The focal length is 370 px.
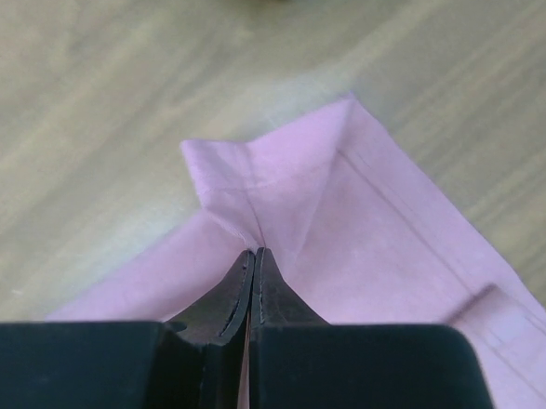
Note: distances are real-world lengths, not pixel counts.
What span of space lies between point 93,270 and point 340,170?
0.151 metres

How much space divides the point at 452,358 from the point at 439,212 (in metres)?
0.188

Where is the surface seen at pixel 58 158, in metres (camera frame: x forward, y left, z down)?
(0.204, 0.120, -0.026)

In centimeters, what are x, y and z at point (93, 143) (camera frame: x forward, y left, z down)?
(20.3, 10.0, -3.4)

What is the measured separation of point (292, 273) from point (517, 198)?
0.432ft

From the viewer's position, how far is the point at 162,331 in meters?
0.035

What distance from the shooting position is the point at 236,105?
202 mm

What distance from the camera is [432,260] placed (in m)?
0.205

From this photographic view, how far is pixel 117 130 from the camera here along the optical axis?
0.666 feet

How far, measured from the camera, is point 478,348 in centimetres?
20.8

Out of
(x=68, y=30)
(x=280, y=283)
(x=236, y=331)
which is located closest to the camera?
(x=236, y=331)

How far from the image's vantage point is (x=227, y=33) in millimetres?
200

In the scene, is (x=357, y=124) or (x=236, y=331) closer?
(x=236, y=331)

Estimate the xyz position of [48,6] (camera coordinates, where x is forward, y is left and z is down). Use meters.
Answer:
(0.199, 0.122, -0.108)

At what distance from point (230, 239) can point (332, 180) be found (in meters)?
0.065

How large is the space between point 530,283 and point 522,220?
1.42 inches

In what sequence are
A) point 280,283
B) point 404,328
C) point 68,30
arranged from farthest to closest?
point 68,30
point 280,283
point 404,328

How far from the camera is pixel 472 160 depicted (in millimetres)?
202

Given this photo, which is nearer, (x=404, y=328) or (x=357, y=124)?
(x=404, y=328)

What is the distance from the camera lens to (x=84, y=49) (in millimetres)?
201

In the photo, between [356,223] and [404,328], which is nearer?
[404,328]

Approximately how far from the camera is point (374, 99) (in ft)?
0.660

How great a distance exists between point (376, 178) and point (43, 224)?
0.189 meters
